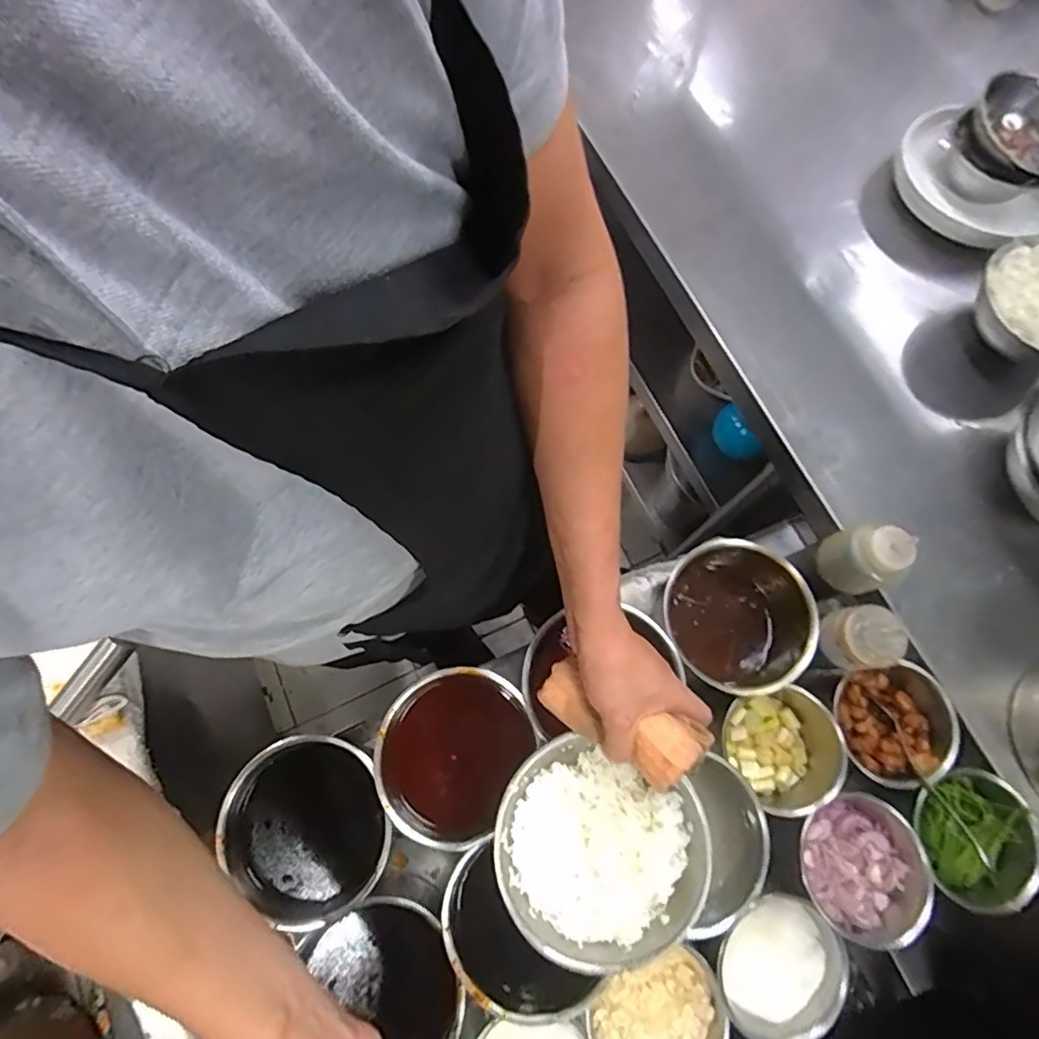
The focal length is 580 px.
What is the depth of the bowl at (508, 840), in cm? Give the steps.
Opposite edges: (586, 740), (588, 975)
Actual size ~ 19.5 cm
Apparent size = sqrt((588 - 586)**2 + (975 - 740)**2) = 235 px
Depth = focal length * actual size / apparent size = 580 * 19.5 / 235 = 48.1 cm
